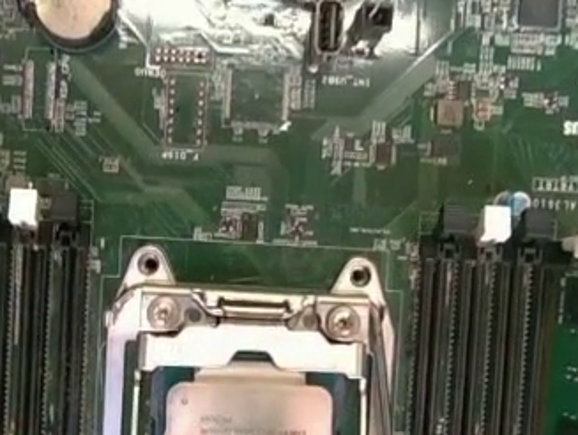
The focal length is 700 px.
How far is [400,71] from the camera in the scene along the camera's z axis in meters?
0.193

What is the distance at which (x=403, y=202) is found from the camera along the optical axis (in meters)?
0.191

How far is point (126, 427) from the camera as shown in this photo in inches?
7.01

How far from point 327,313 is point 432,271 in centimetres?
3.0

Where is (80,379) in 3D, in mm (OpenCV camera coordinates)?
(-55, 42, 178)

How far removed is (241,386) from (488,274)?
0.071m

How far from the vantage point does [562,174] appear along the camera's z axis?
0.196 m

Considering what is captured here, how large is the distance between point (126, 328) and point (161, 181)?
40mm

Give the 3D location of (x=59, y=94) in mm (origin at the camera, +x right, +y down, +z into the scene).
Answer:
(-61, -32, 184)

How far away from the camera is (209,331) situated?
0.177 m

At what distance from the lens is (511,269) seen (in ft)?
0.616

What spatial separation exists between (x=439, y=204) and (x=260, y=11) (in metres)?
0.070

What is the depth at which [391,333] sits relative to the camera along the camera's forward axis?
0.187 m

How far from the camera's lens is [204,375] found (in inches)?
6.98

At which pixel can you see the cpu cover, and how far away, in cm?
(244, 313), 17.9 cm
